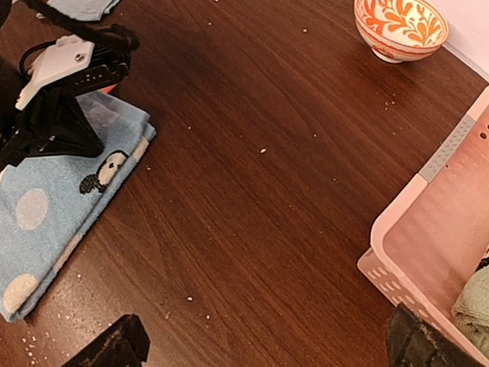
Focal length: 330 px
If we only count the gripper's forward direction, how far is the basket near (x=430, y=236) from the fingertips in millimetres? A rough figure will do. 159 mm
Please say if the towel near (x=41, y=205) is on the left or right of the tool. Left
The basket near (x=430, y=236), left or right of the fingertips, and how much in millimetres? A rough figure will do. Right by 152 mm
Along the gripper's axis, how far is the towel near (x=41, y=205) ahead of the jaws in millimetres? A rough figure will do. 173 mm
